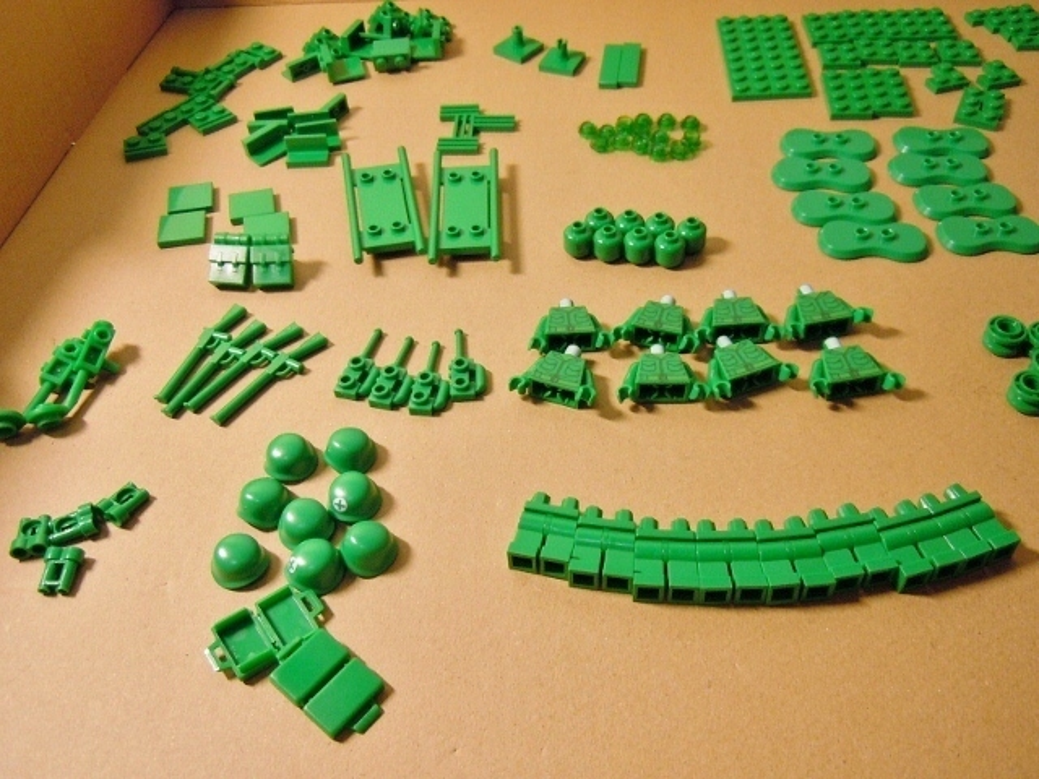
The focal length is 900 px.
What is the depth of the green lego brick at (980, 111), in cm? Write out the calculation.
Endpoints: (958, 102), (1006, 113)
Actual size ≈ 1.9 cm
Apparent size = √((1006 - 958)² + (113 - 102)²) = 49 px
Depth = focal length × actual size / apparent size = 900 × 1.9 / 49 = 34.9 cm
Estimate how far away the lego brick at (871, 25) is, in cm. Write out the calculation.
Endpoints: (804, 29), (952, 23)
Actual size ≈ 6.6 cm
Apparent size = √((952 - 804)² + (29 - 23)²) = 148 px
Depth = focal length × actual size / apparent size = 900 × 6.6 / 148 = 40.1 cm
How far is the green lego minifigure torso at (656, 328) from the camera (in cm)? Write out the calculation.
Endpoints: (613, 329), (699, 340)
Actual size ≈ 2.7 cm
Apparent size = √((699 - 613)² + (340 - 329)²) = 87 px
Depth = focal length × actual size / apparent size = 900 × 2.7 / 87 = 27.9 cm
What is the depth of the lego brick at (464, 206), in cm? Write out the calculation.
Endpoints: (436, 149), (437, 262)
Actual size ≈ 4.1 cm
Apparent size = √((437 - 436)² + (262 - 149)²) = 113 px
Depth = focal length × actual size / apparent size = 900 × 4.1 / 113 = 32.7 cm
